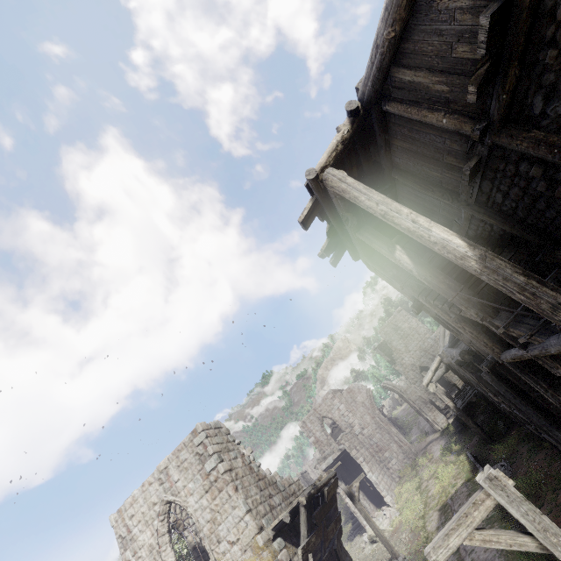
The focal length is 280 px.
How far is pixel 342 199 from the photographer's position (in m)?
6.75

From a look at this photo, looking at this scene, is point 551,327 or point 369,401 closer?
point 551,327

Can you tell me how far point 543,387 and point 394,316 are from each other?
27932mm

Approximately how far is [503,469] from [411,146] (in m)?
17.3

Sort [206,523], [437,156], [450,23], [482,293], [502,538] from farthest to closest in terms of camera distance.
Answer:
[206,523] → [482,293] → [437,156] → [450,23] → [502,538]

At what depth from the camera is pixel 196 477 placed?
12.1 metres

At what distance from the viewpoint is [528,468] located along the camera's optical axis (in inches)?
524

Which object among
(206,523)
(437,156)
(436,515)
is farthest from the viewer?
(436,515)

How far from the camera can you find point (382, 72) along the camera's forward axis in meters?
5.54

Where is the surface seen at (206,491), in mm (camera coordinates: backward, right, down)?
(-11750, -3103, 8831)

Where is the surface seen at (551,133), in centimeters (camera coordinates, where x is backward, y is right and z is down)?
(-431, 417, -226)

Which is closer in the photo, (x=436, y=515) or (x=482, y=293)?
(x=482, y=293)

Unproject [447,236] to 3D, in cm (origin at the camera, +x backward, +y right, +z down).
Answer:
(-480, 286, -76)

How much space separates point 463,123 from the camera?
518cm

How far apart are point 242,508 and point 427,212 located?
12868 millimetres

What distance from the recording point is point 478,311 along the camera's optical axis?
6.18 meters

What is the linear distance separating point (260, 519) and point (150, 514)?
5.13 meters

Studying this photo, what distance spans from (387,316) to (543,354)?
77.9 m

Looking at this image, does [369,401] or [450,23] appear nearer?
[450,23]

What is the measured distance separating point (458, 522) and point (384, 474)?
1160 inches

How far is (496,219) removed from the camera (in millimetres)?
6668

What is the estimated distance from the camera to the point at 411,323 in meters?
32.9

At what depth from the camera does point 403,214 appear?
530 centimetres
